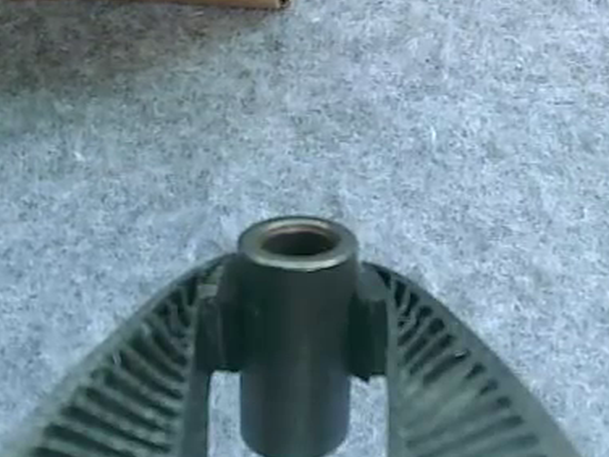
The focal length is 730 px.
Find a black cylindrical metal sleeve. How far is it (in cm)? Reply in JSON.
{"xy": [294, 265], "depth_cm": 10.8}
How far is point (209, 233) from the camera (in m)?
0.196
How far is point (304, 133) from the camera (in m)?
0.206
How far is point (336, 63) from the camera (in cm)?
21.2
